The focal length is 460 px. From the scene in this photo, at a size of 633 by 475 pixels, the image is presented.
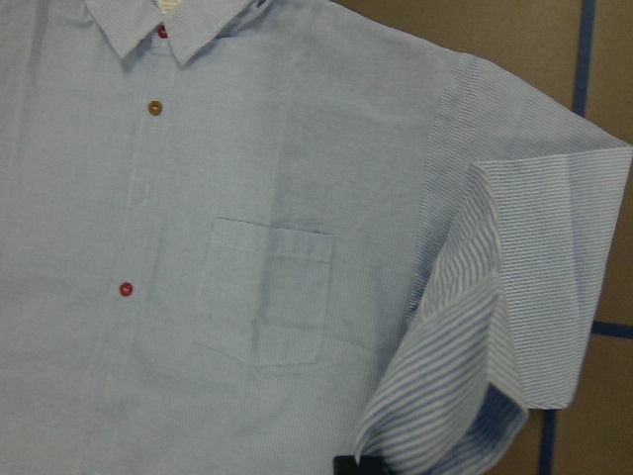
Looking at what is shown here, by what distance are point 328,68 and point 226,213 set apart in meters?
0.15

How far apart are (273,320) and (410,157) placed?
0.18 metres

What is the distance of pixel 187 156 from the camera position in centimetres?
41.4

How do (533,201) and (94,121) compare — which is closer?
(533,201)

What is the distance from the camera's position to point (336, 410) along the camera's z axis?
0.37m

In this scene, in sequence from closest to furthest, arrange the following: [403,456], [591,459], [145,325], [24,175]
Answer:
[403,456] < [591,459] < [145,325] < [24,175]

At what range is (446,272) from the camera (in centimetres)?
21.8

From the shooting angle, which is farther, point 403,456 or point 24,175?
point 24,175

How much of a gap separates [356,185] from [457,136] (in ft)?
0.29

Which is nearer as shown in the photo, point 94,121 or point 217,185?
point 217,185

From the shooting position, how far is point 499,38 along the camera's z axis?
0.37 m

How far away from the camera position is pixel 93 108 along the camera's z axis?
436 mm

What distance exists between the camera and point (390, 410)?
0.529 ft

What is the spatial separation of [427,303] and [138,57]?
372 millimetres

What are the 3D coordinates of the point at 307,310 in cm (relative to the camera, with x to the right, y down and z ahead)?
(-0.9, 6.2, 38.1)

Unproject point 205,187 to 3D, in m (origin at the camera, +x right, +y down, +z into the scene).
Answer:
(-0.100, -0.043, 0.409)

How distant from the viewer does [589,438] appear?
1.115 feet

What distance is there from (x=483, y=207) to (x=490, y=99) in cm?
15.0

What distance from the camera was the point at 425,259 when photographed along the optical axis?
364mm

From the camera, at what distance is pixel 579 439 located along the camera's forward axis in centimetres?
34.1

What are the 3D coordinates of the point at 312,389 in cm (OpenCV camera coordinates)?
(-0.5, 12.6, 37.6)

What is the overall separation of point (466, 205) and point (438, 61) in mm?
155

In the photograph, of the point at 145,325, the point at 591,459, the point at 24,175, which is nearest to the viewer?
the point at 591,459
